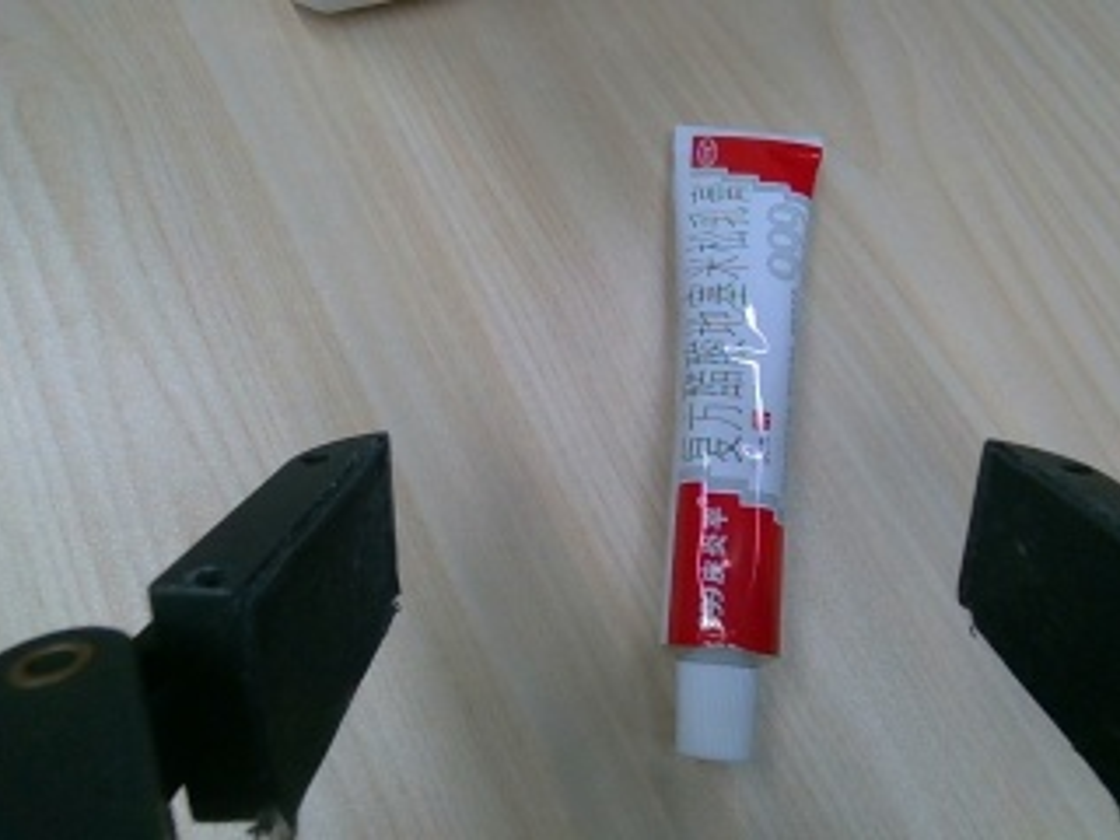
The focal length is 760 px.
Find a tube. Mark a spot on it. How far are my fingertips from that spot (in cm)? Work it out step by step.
Where the fingertips would meet: pixel (664, 464), depth ~ 11.2 cm
Tube: pixel (733, 428), depth ~ 14.3 cm
Forward = object depth - fingertip depth = 14.3 - 11.2 = 3.1 cm
Right of the fingertips ~ 1.5 cm
Down from the fingertips ~ -0.5 cm
Straight-line distance = sqrt(forward**2 + right**2 + down**2) = sqrt(3.1**2 + 1.5**2 + (-0.5)**2) = 3.5 cm
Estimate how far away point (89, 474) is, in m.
0.143
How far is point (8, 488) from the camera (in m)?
0.140
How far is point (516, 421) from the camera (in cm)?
15.7
